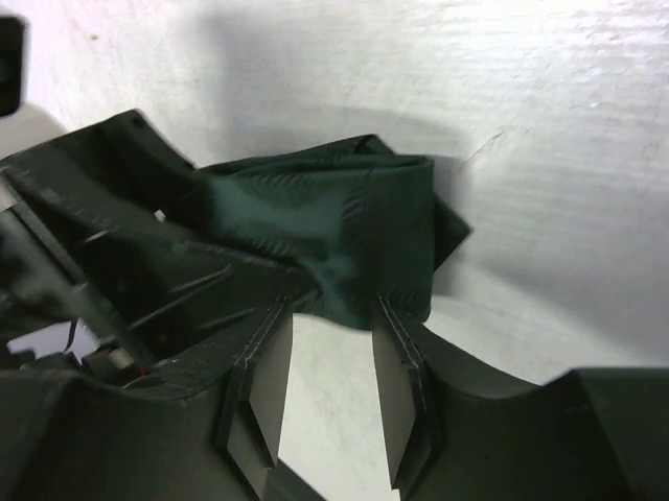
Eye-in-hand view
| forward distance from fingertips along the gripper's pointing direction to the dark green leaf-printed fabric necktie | 21 millimeters |
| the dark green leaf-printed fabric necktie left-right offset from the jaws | 9 millimeters to the right |
